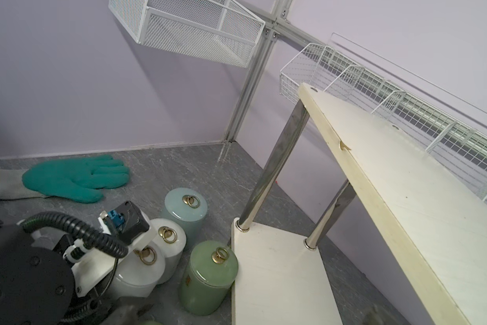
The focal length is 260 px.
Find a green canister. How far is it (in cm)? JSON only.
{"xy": [209, 275], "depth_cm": 39.2}
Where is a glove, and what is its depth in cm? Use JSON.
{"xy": [71, 179], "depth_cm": 51.5}
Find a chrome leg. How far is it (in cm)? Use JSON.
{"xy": [298, 118], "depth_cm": 41.3}
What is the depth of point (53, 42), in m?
0.49
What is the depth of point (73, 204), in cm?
49.4
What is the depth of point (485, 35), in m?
0.49
